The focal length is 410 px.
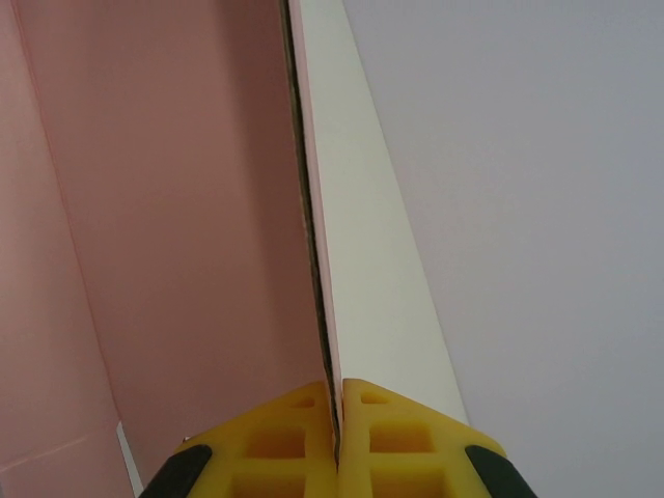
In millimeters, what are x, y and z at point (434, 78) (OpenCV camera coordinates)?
(123, -210, 497)

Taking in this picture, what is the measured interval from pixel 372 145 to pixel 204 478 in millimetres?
491

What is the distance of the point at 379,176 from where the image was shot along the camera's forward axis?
504 mm

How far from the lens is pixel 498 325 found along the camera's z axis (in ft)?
1.592

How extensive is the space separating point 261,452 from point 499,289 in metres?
0.459

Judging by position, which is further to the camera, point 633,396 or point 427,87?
point 427,87

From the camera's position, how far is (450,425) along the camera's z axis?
0.070 m

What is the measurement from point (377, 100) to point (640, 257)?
13.92 inches

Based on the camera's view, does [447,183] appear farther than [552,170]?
Yes

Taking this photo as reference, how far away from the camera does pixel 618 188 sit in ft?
1.313

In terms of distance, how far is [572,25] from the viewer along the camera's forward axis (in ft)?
1.343

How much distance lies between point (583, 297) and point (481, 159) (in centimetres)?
18.8

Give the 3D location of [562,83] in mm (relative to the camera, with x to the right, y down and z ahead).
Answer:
(239, -172, 420)

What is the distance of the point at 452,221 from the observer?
504mm

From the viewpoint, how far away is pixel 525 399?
47.7 cm

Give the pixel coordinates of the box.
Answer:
(176, 228)

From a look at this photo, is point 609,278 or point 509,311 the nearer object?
point 609,278

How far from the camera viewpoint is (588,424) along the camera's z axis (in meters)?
0.444
